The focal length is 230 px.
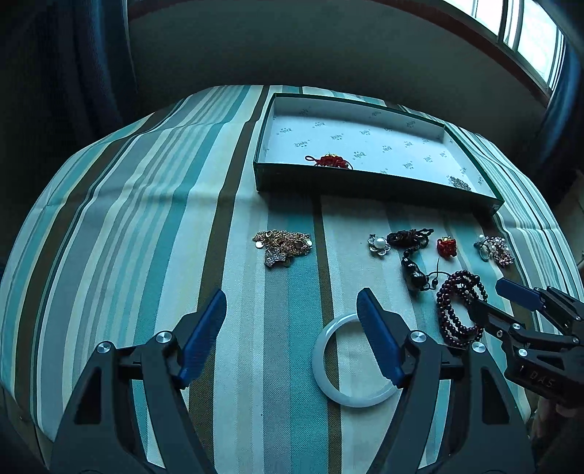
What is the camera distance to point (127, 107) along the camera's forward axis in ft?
1.72

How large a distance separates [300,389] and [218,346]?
0.06 metres

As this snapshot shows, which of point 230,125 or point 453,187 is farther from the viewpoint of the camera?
point 230,125

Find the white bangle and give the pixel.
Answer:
(329, 379)

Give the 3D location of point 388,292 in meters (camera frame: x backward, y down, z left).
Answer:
(-0.164, 0.045, -0.077)

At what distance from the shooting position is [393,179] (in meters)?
0.20

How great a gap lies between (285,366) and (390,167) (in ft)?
0.84

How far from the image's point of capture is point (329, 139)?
0.29 metres

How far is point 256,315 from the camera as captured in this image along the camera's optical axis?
0.15 metres

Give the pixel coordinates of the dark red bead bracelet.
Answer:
(456, 306)

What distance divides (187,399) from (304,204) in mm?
192

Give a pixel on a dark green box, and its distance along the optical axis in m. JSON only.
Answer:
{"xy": [365, 186], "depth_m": 0.207}

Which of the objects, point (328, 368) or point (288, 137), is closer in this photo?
point (328, 368)

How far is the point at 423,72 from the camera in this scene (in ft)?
1.82

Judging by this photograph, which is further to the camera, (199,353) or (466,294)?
(466,294)

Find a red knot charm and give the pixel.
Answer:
[332,161]

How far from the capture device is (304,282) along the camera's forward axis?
0.545 feet

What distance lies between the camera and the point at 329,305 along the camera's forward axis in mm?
156

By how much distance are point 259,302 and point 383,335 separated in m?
0.10

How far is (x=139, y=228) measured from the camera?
18.4cm

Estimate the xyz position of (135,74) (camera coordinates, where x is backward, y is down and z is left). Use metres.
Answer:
(-0.529, -0.622, 0.603)
